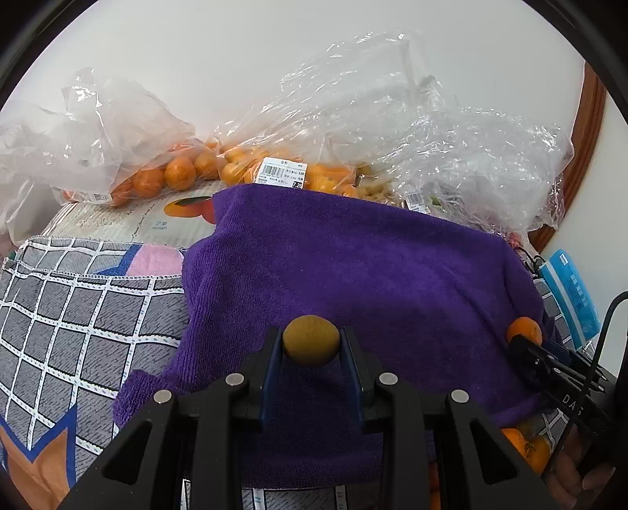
Question: Taking depth into account, what's the distance between pixel <230, 240> and pixel <309, 326>?
Answer: 7.9 cm

Question: camera distance: pixel <230, 240> less than pixel <309, 326>? Reply YES or NO.
Answer: NO

Question: Range to pixel <330, 106>?
Answer: 22.3 cm

Question: Give the depth of pixel <229, 148> relative to the camera.
Answer: 24.6 cm

Question: Give me the depth of pixel <280, 407>.
Answer: 11.2 cm

Question: distance camera pixel <137, 379>
Answer: 6.6 cm

Question: How far is pixel <180, 286> from me, looking through this camera?
Answer: 15.2 cm

